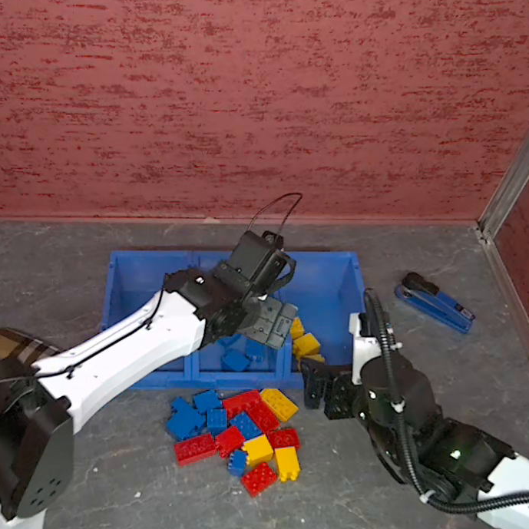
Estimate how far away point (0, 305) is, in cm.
109.9
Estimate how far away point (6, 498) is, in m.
0.496
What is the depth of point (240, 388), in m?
0.977
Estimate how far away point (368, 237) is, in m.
1.212
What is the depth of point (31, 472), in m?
0.475
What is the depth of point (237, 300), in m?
0.624
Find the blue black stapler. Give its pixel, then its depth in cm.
(422, 295), 107.2 cm
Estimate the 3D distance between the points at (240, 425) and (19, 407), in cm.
46.9
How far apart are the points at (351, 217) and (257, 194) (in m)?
0.231
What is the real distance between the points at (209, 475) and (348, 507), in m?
0.220
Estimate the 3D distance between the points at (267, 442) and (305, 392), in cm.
19.4
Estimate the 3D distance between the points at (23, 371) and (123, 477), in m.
0.455
